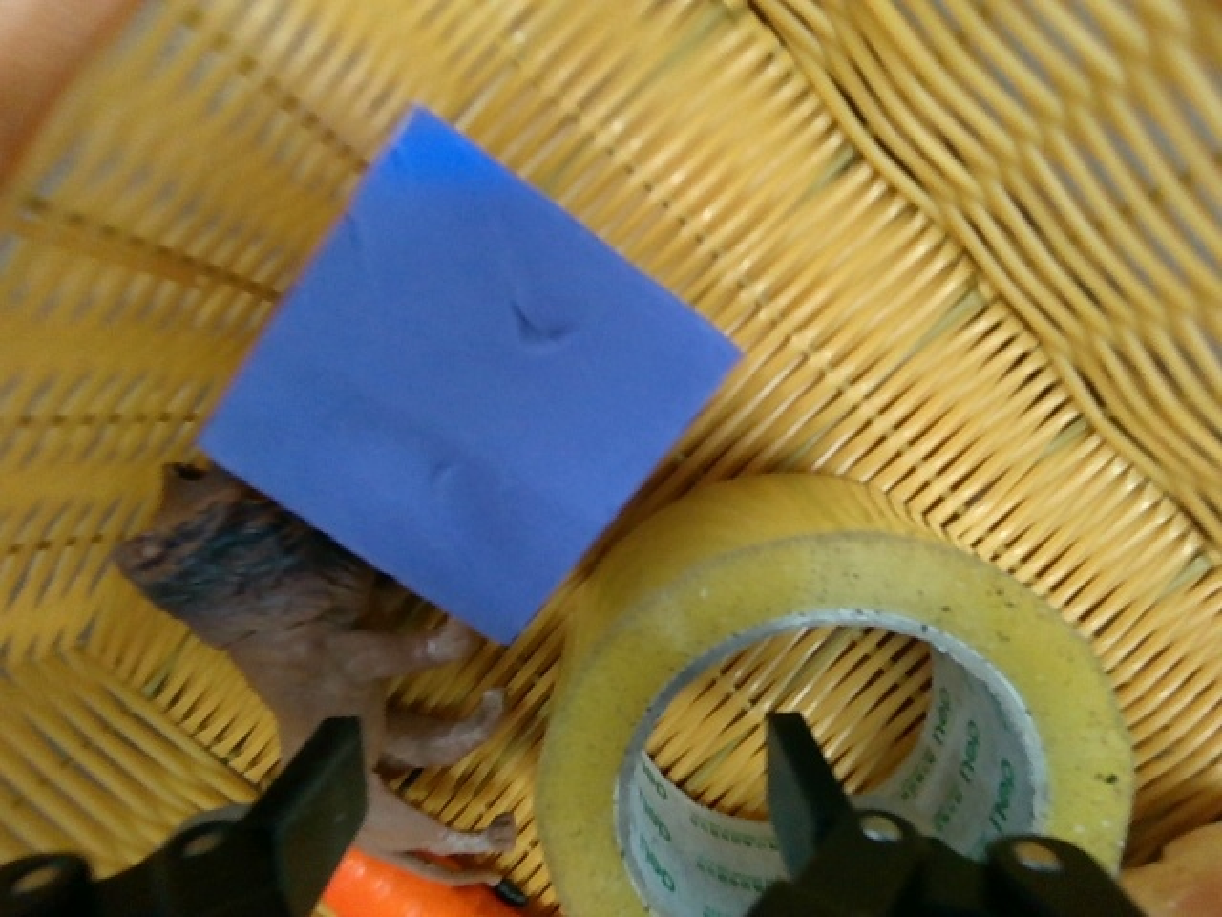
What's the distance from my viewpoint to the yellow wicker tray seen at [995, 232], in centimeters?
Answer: 14.1 cm
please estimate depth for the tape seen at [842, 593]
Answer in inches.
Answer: 4.8 in
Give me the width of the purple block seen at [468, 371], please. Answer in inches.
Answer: 2.2 in
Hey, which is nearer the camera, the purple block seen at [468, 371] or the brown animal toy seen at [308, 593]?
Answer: the purple block
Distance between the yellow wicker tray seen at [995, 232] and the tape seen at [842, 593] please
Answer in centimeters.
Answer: 7.7 cm
